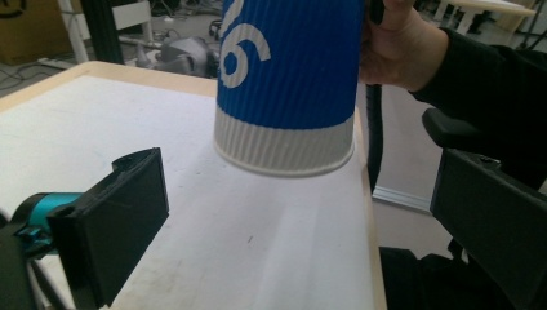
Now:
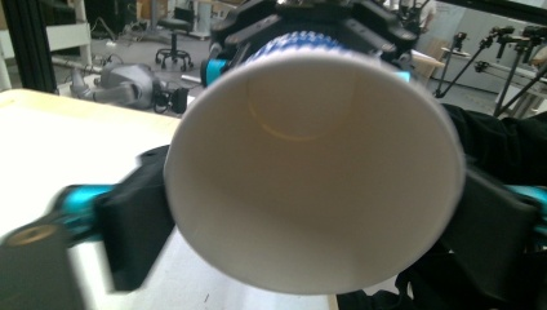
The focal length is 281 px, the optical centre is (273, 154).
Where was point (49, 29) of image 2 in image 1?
[115, 9]
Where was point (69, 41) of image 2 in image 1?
[132, 20]
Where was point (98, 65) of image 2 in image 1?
[158, 40]
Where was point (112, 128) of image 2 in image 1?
[169, 92]
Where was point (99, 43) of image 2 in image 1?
[158, 19]
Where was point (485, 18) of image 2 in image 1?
out of view
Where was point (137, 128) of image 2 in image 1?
[190, 91]
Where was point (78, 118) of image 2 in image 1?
[139, 84]
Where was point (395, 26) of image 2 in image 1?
out of view
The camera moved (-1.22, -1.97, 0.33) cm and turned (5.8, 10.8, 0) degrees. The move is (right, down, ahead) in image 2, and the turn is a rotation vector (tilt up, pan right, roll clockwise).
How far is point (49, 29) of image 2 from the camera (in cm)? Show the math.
Same point in image 1: (115, 9)
Lens distortion: small
Without the rotation = (115, 9) rotated by (-5.8, -10.8, 0) degrees = (47, 27)
Parallax in x = 47 - 49 = -2 px, too small to triangulate
Depth by eye ~ 181.2 cm
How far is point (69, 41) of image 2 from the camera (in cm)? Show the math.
Same point in image 1: (132, 20)
Lens distortion: small
Without the rotation = (132, 20) rotated by (-5.8, -10.8, 0) degrees = (66, 40)
Parallax in x = 66 - 69 = -3 px, too small to triangulate
Depth by eye ~ 200.2 cm
